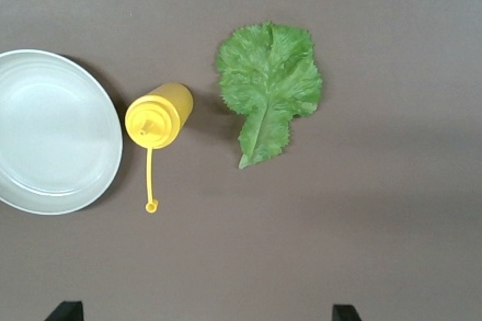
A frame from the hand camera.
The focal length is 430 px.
Drawing a vertical line through the leaf, how many of the yellow squeeze bottle at [155, 119] and the leaf lie strictly to its right in the picture: one or none?
=> None
To make space for a caption beside the yellow squeeze bottle at [155, 119], away from the leaf, should the image be padded on the left or right edge?
=> Left
